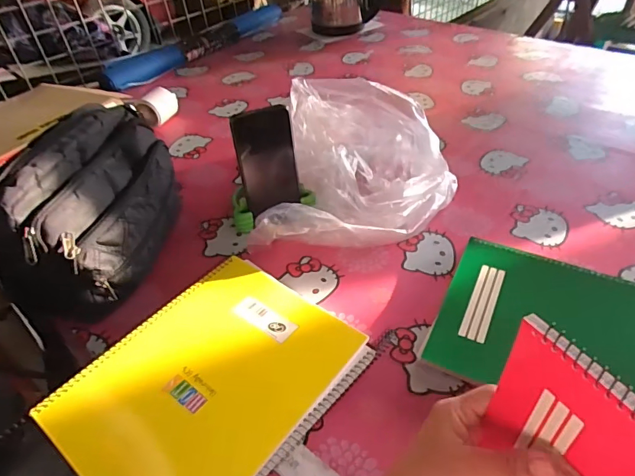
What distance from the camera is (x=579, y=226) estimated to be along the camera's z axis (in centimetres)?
60.1

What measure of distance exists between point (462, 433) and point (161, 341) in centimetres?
32.1

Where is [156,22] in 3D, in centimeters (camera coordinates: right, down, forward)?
(-43.1, -57.7, 119.6)

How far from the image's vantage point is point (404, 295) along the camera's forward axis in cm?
53.1

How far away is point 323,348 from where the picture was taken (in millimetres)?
464

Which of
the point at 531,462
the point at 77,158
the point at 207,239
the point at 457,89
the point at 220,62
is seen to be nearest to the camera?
the point at 531,462

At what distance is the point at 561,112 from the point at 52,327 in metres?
0.90

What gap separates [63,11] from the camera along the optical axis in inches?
51.09

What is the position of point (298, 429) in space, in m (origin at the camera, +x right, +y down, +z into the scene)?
(-0.016, 0.167, 0.391)

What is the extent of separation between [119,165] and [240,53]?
2.412 feet

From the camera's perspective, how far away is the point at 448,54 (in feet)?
3.57

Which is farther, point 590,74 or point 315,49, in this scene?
point 315,49

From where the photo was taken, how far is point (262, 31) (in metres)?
1.30

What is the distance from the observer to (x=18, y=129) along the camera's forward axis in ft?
2.35

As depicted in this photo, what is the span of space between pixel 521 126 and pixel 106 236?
712 mm

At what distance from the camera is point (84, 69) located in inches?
46.46

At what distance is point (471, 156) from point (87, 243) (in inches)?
23.01

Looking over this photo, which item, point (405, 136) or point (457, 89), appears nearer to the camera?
point (405, 136)

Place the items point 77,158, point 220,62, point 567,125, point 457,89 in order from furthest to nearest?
point 220,62, point 457,89, point 567,125, point 77,158

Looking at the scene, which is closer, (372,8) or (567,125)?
(567,125)

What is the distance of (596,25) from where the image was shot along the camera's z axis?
6.940 feet

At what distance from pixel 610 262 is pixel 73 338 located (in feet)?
2.29

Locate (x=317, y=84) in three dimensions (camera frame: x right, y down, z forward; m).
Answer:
(0.001, -0.246, 0.713)
